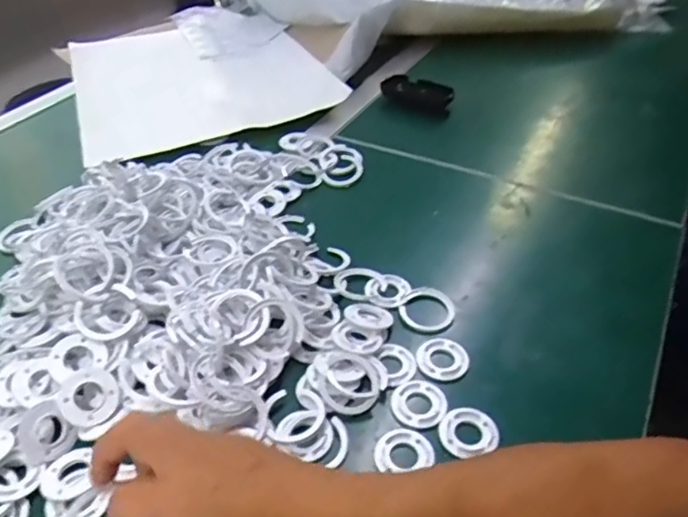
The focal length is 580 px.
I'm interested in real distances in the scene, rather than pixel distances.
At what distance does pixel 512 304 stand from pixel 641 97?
0.439 meters

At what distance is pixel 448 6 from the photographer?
3.099 feet

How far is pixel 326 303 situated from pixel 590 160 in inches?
27.10

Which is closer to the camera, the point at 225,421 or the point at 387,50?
the point at 225,421

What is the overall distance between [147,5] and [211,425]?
2.029m

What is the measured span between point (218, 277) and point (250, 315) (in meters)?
0.066

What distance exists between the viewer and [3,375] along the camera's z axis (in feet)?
1.506

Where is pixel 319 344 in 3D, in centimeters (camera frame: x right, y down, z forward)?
(-2.1, 7.5, 50.0)

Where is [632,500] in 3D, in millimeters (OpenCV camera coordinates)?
(157, 131, 312)

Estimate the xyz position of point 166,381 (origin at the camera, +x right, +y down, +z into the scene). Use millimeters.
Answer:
(-137, 94, 444)

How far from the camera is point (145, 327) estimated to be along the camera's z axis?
1.644 feet

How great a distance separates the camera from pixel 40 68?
2.184 metres

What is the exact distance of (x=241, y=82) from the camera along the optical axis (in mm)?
943

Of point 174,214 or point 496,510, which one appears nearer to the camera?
point 496,510

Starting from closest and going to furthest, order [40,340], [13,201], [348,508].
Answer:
[348,508]
[40,340]
[13,201]

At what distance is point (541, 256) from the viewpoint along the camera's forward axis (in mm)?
614

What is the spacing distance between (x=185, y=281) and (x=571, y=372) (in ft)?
1.257

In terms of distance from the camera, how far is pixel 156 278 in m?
0.544

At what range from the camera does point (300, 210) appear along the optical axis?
2.193ft

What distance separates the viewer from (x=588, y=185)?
1.053 metres

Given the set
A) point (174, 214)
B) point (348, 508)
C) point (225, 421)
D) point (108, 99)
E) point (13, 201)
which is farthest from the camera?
point (108, 99)

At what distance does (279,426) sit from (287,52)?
71.2 cm

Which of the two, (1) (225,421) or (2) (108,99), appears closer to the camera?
(1) (225,421)
